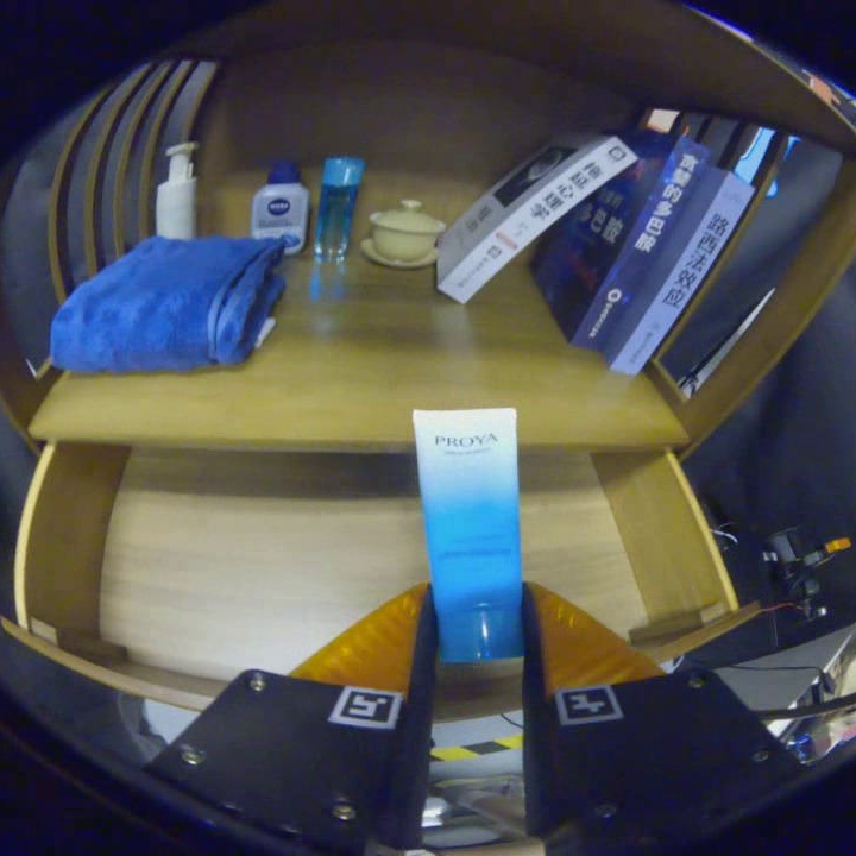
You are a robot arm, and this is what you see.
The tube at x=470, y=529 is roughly 3.5cm across.
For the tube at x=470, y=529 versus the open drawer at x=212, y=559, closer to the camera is the tube.
